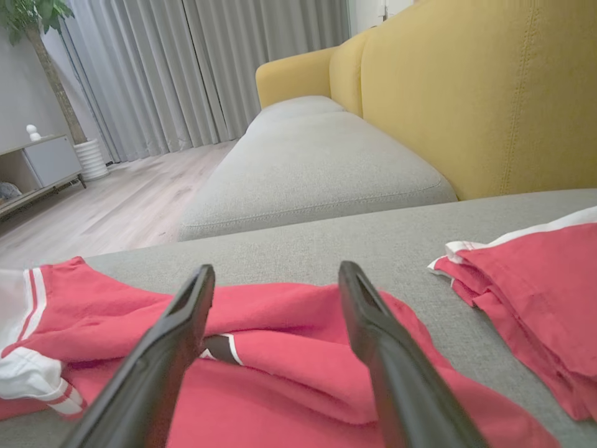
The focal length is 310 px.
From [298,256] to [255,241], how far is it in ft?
0.264

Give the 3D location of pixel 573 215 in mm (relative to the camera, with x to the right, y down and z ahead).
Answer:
(215, -6, 253)

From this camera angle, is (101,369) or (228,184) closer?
(101,369)

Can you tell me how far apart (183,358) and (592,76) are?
595 millimetres

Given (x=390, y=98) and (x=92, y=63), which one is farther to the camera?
(x=92, y=63)

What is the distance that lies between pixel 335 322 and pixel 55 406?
0.604 feet

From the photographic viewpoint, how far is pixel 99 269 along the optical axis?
380 mm

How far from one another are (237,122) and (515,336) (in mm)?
3644

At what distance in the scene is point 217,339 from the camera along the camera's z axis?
0.182m

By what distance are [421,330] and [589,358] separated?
7.9 cm

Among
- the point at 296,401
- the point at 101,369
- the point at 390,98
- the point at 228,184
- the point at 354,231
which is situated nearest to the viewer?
the point at 296,401

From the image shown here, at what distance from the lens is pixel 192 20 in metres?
3.106

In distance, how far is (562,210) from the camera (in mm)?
347

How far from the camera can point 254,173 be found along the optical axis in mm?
699

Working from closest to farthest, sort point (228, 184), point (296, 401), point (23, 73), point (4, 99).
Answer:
point (296, 401)
point (228, 184)
point (4, 99)
point (23, 73)

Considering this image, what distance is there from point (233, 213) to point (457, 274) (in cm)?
42.5

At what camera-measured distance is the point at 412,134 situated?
83.0 centimetres

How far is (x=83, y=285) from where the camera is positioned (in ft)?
0.974

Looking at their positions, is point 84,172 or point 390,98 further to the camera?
point 84,172

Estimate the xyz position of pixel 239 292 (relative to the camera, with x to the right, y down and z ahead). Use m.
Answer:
(-0.043, 0.050, 0.221)

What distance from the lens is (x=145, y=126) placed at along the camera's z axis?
3.478 metres

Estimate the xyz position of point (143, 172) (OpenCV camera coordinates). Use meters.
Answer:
(-1.464, -0.487, 2.821)

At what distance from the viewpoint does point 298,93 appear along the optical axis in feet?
8.582
